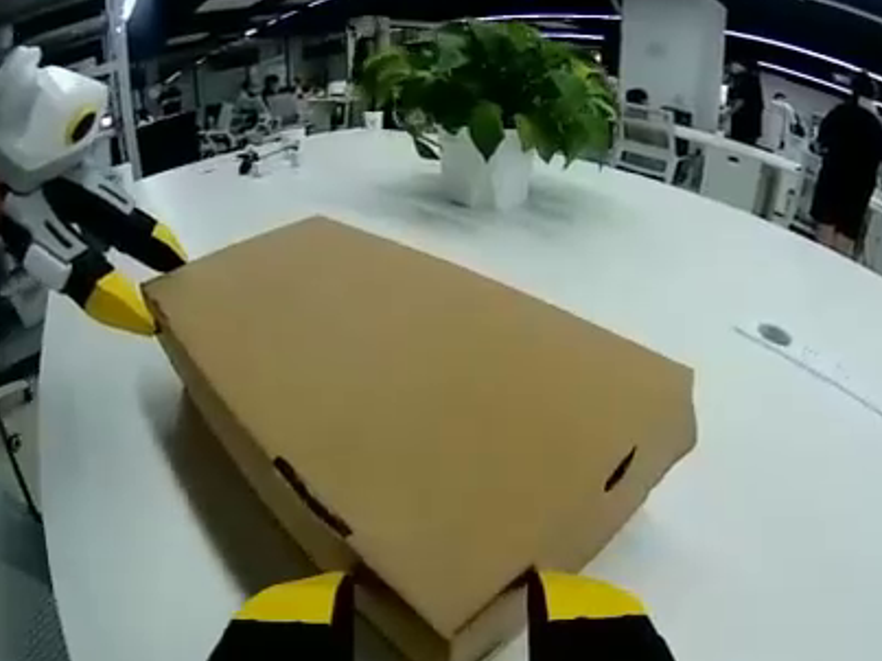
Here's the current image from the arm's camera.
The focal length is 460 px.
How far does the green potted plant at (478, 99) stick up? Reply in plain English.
The green potted plant at (478, 99) stands 0.260 m high.

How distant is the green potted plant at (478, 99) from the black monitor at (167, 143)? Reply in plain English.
As the crow flies, the black monitor at (167, 143) to the green potted plant at (478, 99) is 2.418 m.

